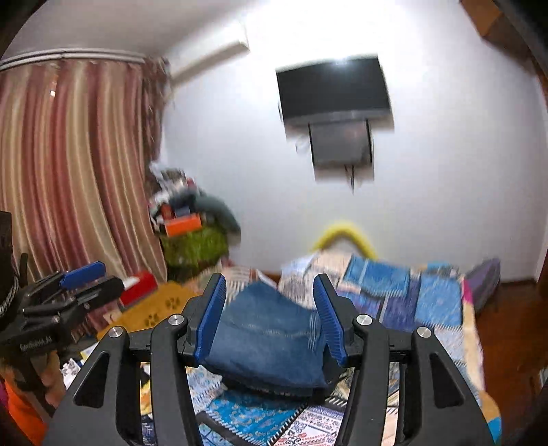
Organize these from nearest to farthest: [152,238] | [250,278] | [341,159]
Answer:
[250,278] → [341,159] → [152,238]

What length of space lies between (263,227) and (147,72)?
1.93 m

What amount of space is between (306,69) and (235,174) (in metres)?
1.00

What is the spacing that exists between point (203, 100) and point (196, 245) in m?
1.27

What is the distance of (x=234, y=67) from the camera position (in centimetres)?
135.9

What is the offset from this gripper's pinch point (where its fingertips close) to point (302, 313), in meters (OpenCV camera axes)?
(0.081, 0.168, 0.339)

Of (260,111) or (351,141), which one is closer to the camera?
(351,141)

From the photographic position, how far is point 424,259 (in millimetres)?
1215

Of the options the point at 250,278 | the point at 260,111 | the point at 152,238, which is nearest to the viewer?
the point at 250,278

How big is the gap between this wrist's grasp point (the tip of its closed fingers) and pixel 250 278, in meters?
1.00

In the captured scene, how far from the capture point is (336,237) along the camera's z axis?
1454 mm

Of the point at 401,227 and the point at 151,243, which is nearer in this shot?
the point at 401,227

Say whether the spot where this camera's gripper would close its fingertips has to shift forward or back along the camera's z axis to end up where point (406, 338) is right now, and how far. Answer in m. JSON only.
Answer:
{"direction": "back", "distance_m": 0.060}

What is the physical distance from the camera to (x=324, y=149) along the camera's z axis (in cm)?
125.4

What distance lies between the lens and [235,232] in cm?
181.7

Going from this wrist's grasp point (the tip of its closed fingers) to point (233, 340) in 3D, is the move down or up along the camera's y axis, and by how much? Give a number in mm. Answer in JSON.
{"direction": "down", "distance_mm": 189}

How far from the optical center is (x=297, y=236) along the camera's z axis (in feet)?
5.33

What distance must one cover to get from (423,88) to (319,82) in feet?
2.35

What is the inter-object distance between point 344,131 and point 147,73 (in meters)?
1.89

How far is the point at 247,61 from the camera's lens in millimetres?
1297

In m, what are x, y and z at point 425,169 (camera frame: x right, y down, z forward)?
(1.022, -0.376, 1.046)

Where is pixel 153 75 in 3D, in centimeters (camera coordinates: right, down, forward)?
(-110.7, -146.7, 142.6)

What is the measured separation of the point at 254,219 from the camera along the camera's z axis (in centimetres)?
173.8

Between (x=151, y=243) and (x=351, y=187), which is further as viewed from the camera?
(x=151, y=243)

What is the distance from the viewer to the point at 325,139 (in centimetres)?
122.9

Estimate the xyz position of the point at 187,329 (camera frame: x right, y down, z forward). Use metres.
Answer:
(-0.035, 0.044, 0.079)

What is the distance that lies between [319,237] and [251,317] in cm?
118.5
